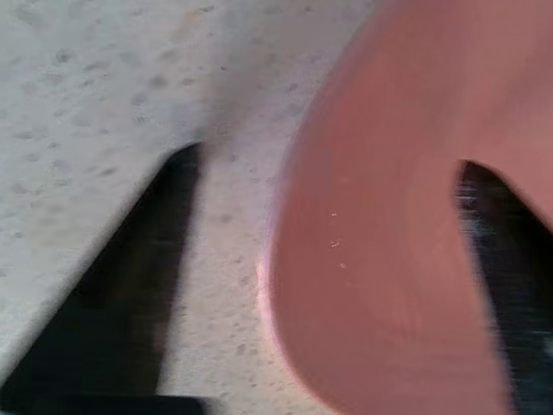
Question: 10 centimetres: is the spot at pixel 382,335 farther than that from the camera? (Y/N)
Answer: Y

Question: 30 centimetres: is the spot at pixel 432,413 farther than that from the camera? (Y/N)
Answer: N

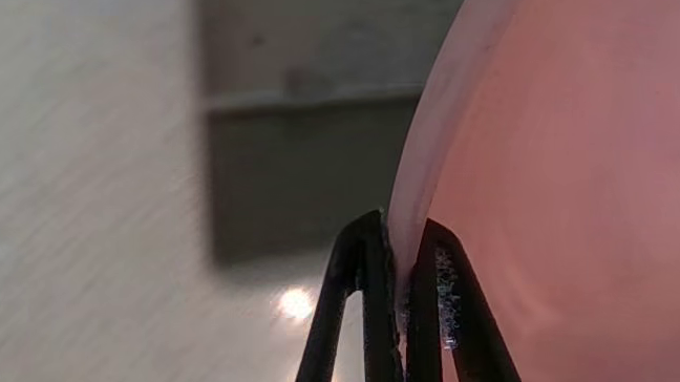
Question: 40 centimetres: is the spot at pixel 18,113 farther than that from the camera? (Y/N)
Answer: N

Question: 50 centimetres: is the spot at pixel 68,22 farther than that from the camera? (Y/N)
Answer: N

